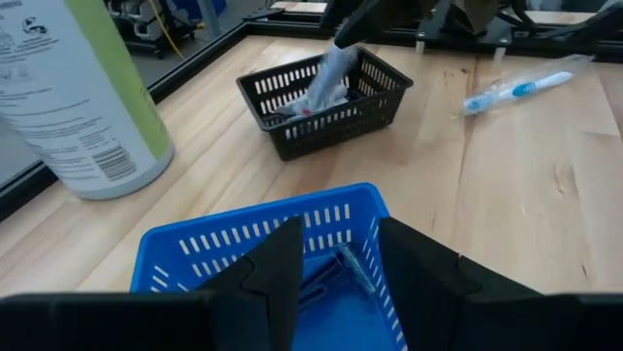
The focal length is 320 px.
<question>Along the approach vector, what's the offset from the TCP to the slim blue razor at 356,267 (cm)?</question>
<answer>Approximately 8.5 cm.</answer>
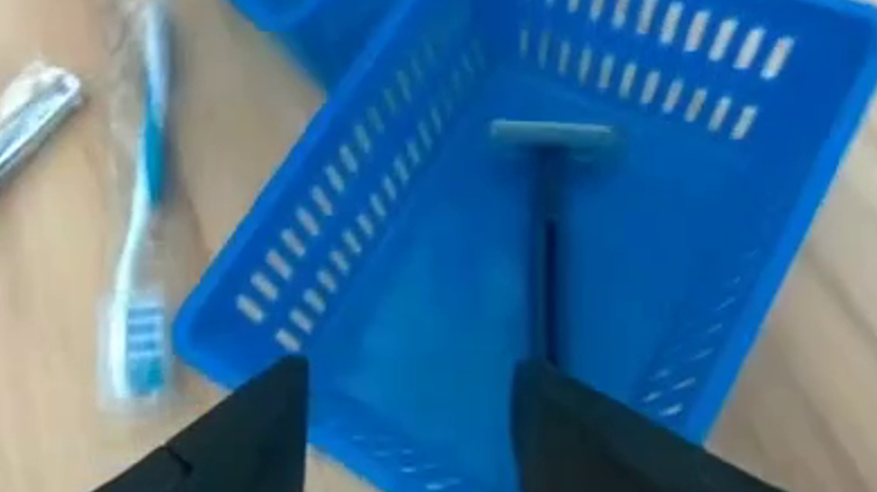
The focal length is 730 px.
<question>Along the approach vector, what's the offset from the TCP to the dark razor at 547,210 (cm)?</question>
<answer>Approximately 11.3 cm.</answer>
